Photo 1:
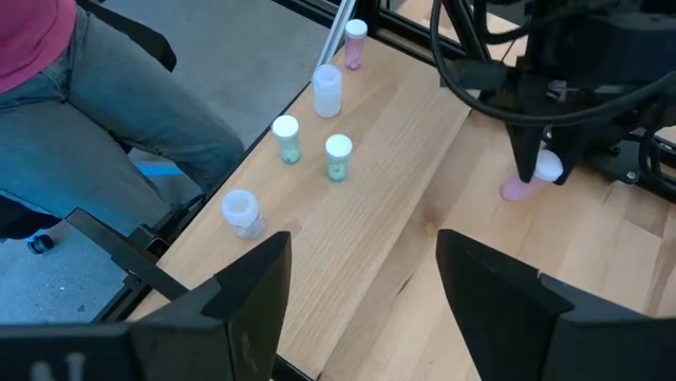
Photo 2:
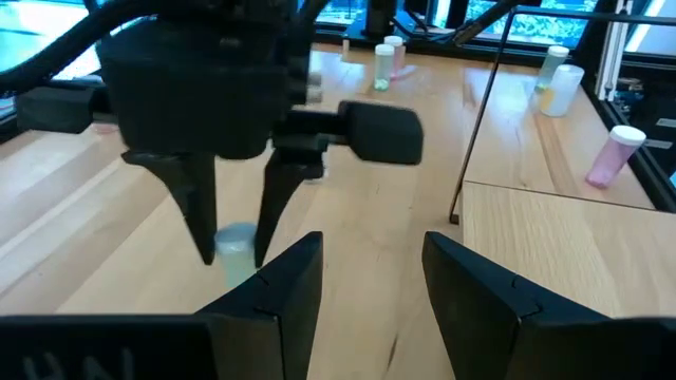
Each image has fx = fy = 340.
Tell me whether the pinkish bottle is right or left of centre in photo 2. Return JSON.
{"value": "right"}
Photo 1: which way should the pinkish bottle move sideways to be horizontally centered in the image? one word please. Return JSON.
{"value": "left"}
